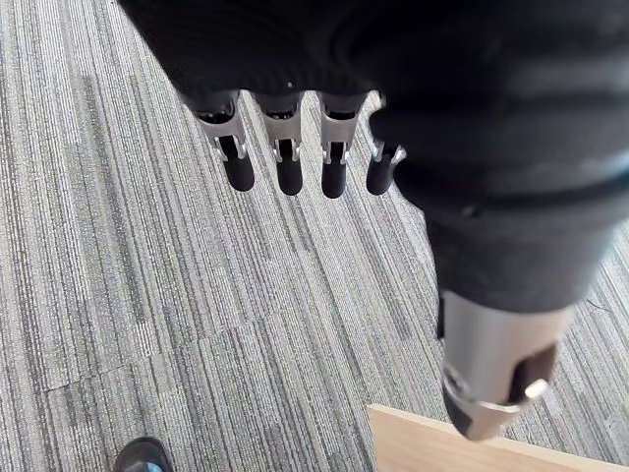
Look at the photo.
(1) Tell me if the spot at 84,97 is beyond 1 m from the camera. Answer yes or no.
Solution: no
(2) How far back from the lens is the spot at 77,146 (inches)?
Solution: Depth: 18.3 in.
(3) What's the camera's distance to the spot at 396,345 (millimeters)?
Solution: Looks like 555 mm.
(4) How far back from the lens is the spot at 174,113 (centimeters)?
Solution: It's 53.9 cm away.
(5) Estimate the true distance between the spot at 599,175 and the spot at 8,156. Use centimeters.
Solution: ~63.7 cm
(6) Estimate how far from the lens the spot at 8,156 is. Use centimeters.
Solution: Estimated at 42.5 cm.
